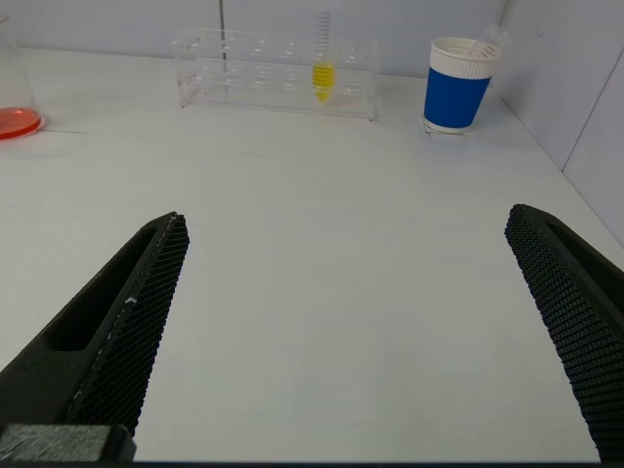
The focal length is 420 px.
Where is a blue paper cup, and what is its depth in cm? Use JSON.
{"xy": [459, 75], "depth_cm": 45.1}
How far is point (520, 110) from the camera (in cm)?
54.8
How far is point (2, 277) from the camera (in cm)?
28.0
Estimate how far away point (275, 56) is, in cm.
64.7
